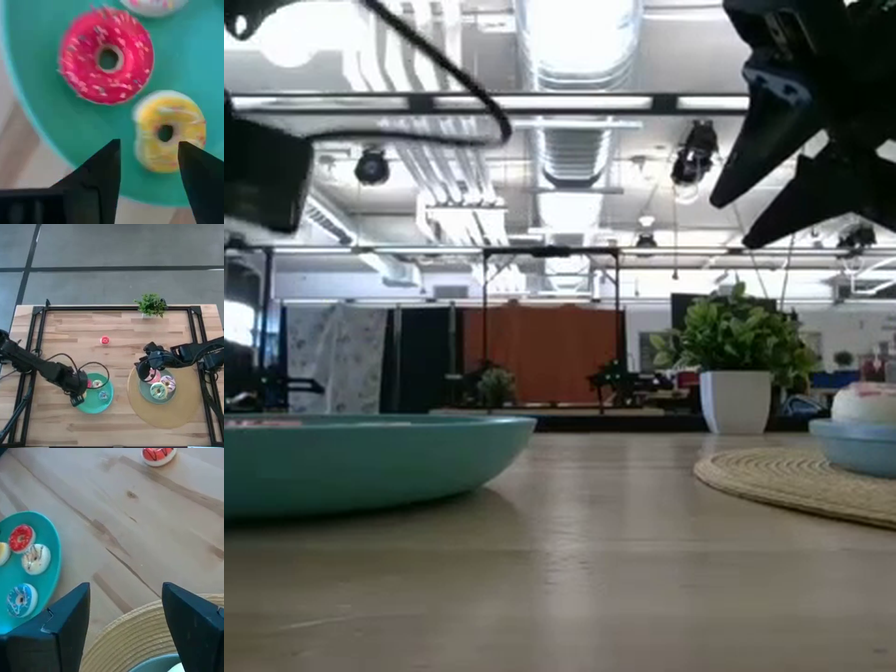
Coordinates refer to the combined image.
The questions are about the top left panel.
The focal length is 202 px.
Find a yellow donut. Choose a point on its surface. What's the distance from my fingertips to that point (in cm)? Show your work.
Where the fingertips would meet: at (152, 149), depth ≈ 11.0 cm
Yellow donut: at (147, 124), depth ≈ 12.4 cm
Ahead = object depth - fingertip depth = 12.4 - 11.0 = 1.4 cm
Right of the fingertips ≈ -0.2 cm
Down from the fingertips ≈ -1.2 cm
Total distance = √(ahead² + right² + down²) = √(1.4² + (-0.2)² + (-1.2)²) = 1.9 cm
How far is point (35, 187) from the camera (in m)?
0.140
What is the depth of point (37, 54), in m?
0.111
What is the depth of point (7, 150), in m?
0.132
